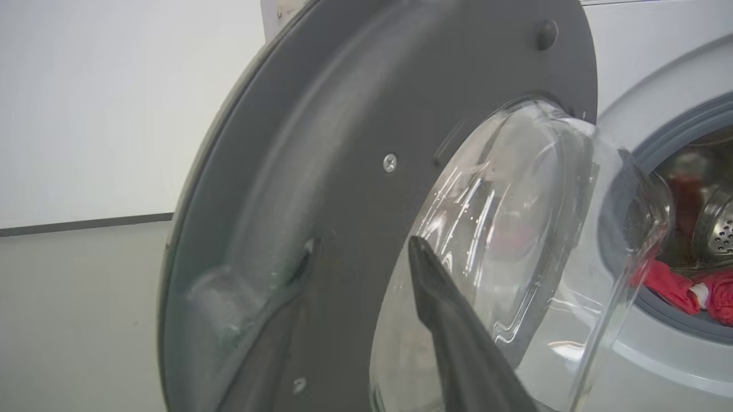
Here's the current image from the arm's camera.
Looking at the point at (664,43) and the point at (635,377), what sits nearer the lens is the point at (664,43).
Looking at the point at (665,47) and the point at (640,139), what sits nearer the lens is the point at (665,47).
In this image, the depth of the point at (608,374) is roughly 44 cm.
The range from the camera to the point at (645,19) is 28 cm.
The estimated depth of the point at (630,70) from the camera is 31 cm.
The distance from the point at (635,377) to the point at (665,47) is 48 cm.
